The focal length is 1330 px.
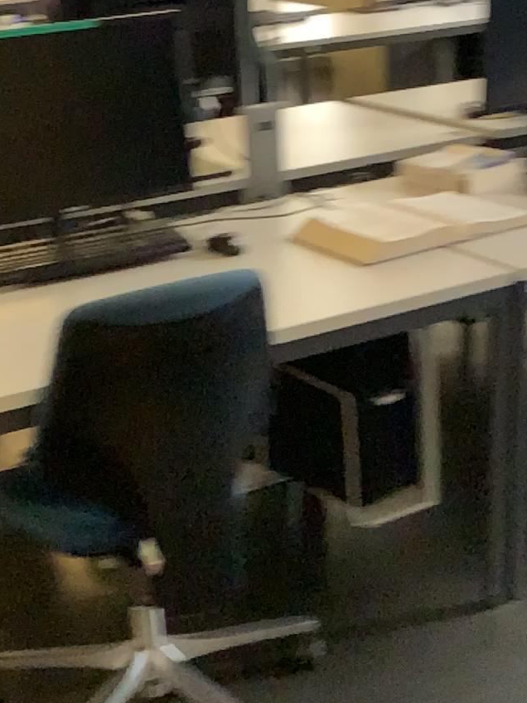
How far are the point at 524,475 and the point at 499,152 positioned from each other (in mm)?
912

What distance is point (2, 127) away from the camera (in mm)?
2570

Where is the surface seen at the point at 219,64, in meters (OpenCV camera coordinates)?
(-0.12, -0.77, 3.58)

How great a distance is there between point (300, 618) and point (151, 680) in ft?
1.04

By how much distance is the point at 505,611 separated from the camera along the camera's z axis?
2718 millimetres

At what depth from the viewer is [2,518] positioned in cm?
221

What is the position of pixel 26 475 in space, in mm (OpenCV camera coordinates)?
(-382, 199, 2142)

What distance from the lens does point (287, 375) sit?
2.84 metres

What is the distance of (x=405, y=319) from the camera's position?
2.34 meters

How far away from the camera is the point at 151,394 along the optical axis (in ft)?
6.63

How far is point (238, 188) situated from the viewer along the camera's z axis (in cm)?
320

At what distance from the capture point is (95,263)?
2724mm

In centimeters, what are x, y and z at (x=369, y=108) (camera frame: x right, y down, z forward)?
(32, -73, 403)

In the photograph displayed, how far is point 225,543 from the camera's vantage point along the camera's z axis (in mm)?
2218
